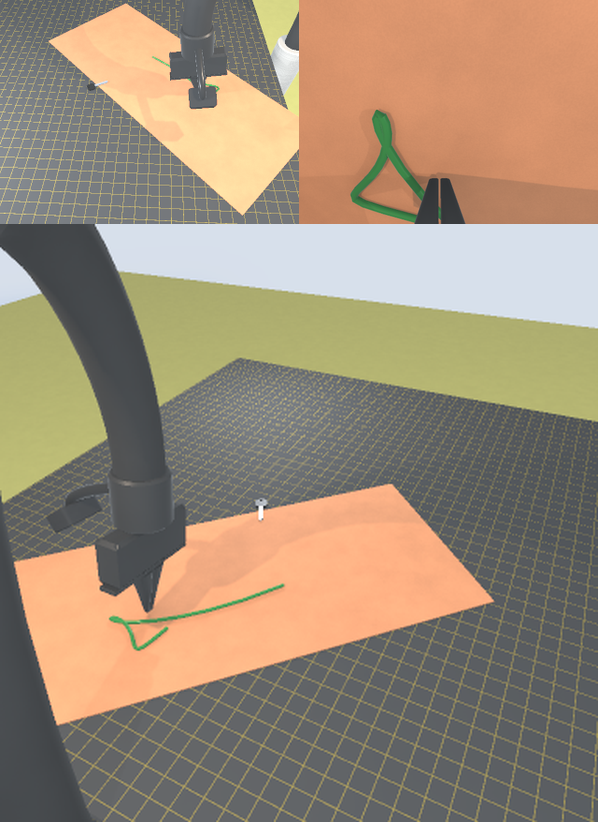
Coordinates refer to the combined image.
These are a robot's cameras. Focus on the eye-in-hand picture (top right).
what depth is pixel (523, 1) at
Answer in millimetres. Estimated at 88 millimetres.
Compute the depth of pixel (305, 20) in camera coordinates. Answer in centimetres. 10 centimetres, roughly.
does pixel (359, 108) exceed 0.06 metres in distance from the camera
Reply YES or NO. YES
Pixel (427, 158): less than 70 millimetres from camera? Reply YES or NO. NO
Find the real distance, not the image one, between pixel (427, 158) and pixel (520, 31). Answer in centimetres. Around 7 centimetres.
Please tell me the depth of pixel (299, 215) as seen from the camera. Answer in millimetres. 171 millimetres from the camera.
